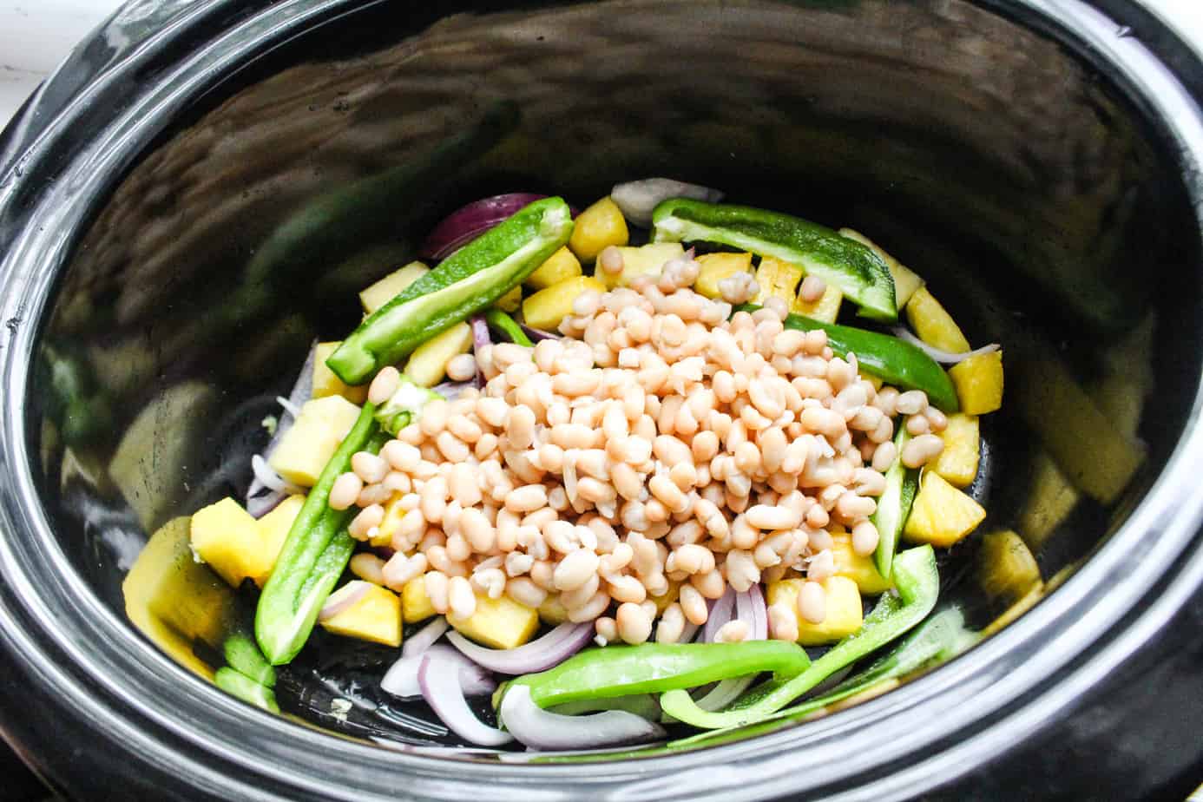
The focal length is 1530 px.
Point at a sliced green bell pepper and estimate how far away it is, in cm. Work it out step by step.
Position in the image: (660, 667)
Endpoints: (498, 699), (804, 653)
Apparent size = sqrt((804 - 498)**2 + (699 - 653)**2) = 309 px
Real size ~ 8.1 cm
Depth = focal length * real size / apparent size = 1530 * 8.1 / 309 = 40.1 cm
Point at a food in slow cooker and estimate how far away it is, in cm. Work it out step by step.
Position in the image: (626, 475)
Endpoints: (164, 548), (1001, 403)
Apparent size = sqrt((1001 - 164)**2 + (548 - 403)**2) = 849 px
Real size ~ 24.1 cm
Depth = focal length * real size / apparent size = 1530 * 24.1 / 849 = 43.4 cm
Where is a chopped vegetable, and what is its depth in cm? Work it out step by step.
Position in the image: (454, 289)
Endpoints: (333, 371), (569, 212)
Apparent size = sqrt((569 - 333)**2 + (371 - 212)**2) = 285 px
Real size ~ 8.7 cm
Depth = focal length * real size / apparent size = 1530 * 8.7 / 285 = 46.7 cm
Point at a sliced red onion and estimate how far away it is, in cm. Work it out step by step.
Position in the image: (570, 726)
Endpoints: (448, 724), (661, 736)
Apparent size = sqrt((661 - 448)**2 + (736 - 724)**2) = 213 px
Real size ~ 5.7 cm
Depth = focal length * real size / apparent size = 1530 * 5.7 / 213 = 40.9 cm
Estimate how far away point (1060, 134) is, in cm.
42.2
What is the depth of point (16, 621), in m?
0.352
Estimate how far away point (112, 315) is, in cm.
42.1
